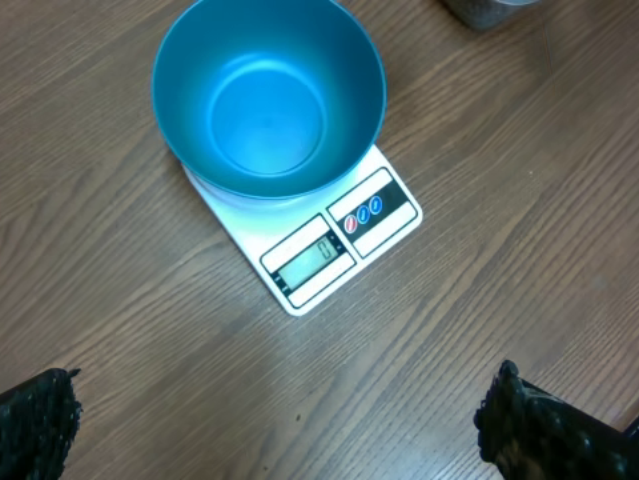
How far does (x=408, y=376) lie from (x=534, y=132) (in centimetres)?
27.1

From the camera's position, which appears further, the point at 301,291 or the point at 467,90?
the point at 467,90

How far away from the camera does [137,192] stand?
1.249ft

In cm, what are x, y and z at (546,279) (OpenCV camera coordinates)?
(21.2, 3.7, 42.1)

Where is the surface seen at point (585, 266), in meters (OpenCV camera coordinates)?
(0.252, 0.025, 0.429)

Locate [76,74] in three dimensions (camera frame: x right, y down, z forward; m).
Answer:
(-0.230, -0.157, 0.391)

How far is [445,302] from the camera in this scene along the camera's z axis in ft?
1.324

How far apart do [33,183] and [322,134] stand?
26.3cm

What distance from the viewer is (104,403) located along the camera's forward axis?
0.348 metres

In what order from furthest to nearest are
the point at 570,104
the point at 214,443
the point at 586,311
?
the point at 570,104, the point at 586,311, the point at 214,443

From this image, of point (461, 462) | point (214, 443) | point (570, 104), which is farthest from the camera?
point (570, 104)

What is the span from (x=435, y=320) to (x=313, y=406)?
0.133 m

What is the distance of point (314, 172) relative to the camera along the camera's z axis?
0.365 m

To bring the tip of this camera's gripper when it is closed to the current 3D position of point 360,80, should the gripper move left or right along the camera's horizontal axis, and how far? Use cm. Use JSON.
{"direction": "right", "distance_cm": 4.0}

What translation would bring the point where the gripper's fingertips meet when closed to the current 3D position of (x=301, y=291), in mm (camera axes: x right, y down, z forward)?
(-8, 10, 276)

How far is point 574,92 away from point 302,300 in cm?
35.3

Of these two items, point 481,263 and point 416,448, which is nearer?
point 416,448

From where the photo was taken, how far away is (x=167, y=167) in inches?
15.28

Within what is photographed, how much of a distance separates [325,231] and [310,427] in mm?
168

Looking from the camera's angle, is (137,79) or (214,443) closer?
(214,443)

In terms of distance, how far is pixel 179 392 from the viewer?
0.358m

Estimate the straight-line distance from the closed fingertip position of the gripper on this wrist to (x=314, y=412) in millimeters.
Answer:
299

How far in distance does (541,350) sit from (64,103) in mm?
496

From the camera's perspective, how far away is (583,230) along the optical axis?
43.5 cm

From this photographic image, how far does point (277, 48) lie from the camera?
370mm

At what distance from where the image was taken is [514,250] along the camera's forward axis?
0.422 metres

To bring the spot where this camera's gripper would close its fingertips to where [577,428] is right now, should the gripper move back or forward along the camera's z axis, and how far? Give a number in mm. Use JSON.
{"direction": "back", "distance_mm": 22}
